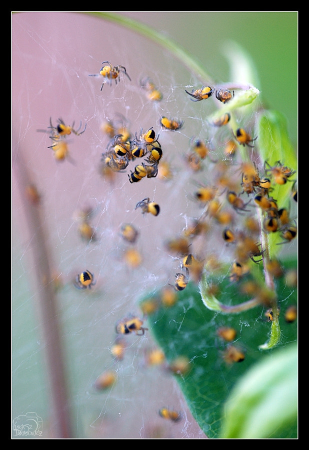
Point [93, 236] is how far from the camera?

0.05 meters

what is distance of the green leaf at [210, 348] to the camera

0.05 meters

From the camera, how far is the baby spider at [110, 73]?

0.05 meters

